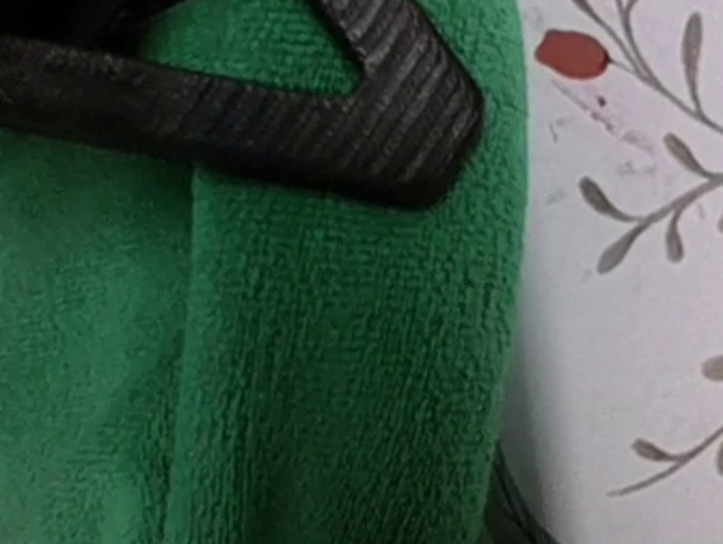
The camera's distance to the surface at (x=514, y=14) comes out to 92 mm.
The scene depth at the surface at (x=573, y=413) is 94 mm.
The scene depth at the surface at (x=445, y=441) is 88 mm.
